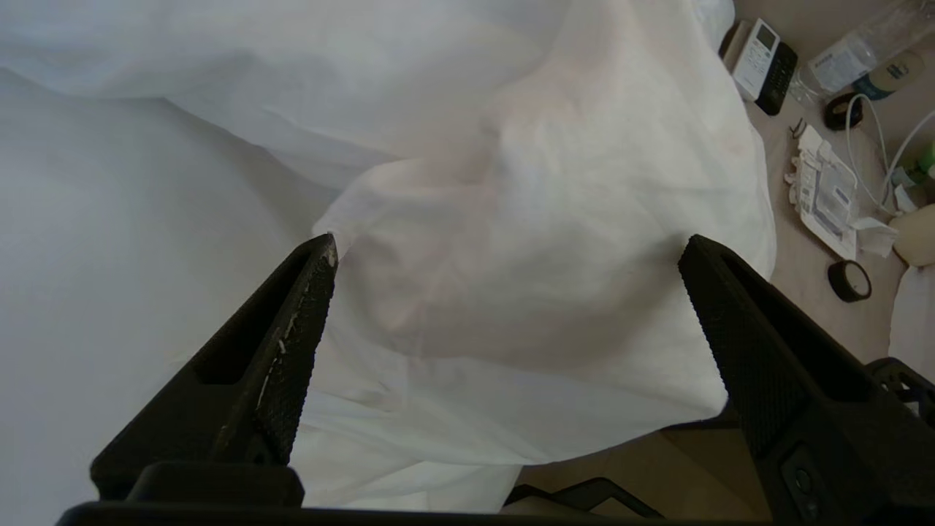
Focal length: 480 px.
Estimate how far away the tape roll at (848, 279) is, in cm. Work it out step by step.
Real size ~ 5.4 cm
Edges: (842, 260), (856, 301)
Size in the image = sqrt((856 - 842)**2 + (301 - 260)**2) = 43 px
Depth = focal length * real size / size in the image = 480 * 5.4 / 43 = 60.3 cm
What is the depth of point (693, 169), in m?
0.131
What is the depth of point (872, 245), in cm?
66.7
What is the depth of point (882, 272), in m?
0.670
